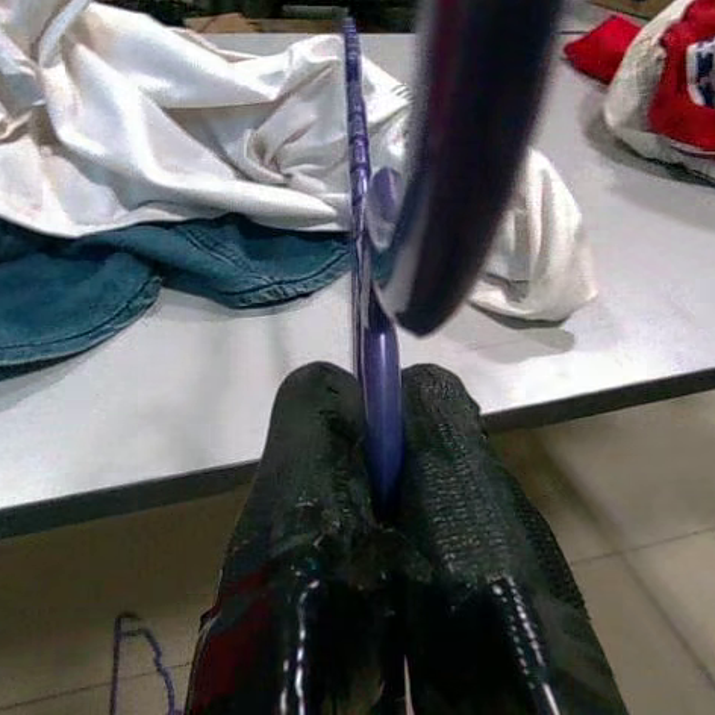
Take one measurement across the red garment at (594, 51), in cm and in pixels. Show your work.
Real span ≈ 7.3 cm
Endpoints: (583, 72), (614, 17)
Span in the image = √((614 − 583)² + (72 − 17)²) = 63 px
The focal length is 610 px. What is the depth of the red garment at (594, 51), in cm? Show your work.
Distance from the camera = focal length × real span ÷ span in the image = 610 × 7.3 ÷ 63 = 70.7 cm
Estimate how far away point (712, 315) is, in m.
0.336
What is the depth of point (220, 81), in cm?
33.6
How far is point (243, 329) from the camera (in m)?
0.293
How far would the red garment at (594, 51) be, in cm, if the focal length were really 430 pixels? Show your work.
Distance from the camera = focal length × real span ÷ span in the image = 430 × 7.3 ÷ 63 = 49.8 cm
